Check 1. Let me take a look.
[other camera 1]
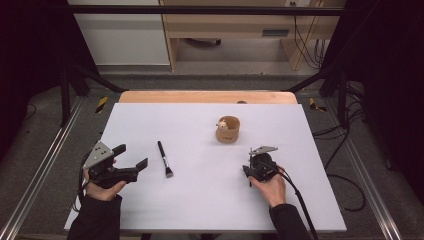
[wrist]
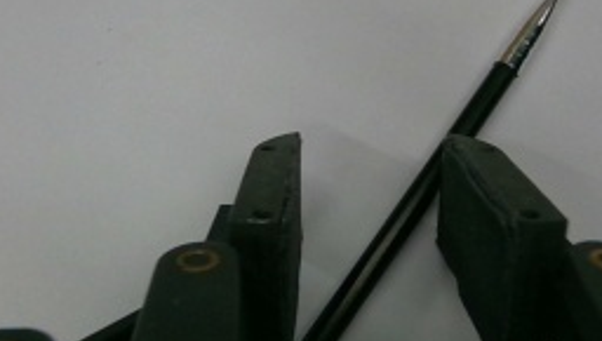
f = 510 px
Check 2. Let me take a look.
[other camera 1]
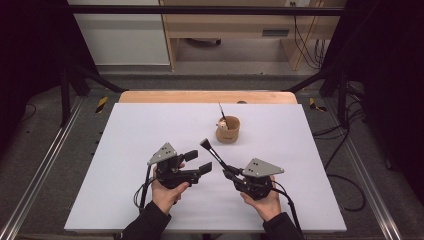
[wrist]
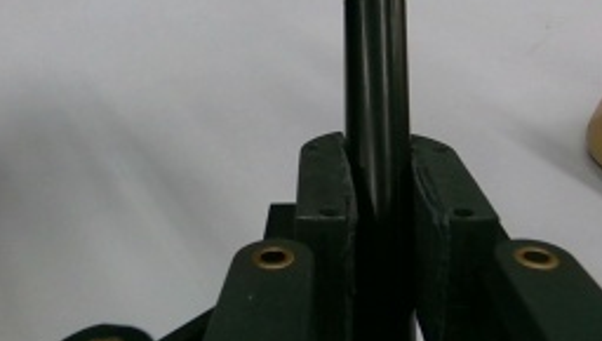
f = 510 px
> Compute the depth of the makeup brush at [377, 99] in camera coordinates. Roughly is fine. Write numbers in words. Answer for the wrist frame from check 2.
Eight centimetres
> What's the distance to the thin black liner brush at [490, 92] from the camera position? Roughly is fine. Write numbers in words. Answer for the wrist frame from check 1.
Twelve centimetres
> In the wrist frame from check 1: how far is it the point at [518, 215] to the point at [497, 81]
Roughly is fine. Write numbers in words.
Six centimetres
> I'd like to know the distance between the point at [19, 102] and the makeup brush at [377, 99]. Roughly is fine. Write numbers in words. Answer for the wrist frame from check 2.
Twenty-nine centimetres
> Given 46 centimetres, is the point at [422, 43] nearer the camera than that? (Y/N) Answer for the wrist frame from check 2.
Y
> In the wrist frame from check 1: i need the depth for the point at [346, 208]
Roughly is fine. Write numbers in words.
Eleven centimetres
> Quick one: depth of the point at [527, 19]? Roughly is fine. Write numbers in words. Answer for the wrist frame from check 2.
Thirty-six centimetres
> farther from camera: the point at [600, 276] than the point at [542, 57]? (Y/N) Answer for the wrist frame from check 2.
N
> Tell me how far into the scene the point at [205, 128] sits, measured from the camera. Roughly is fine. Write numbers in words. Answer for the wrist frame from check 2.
Twenty-eight centimetres
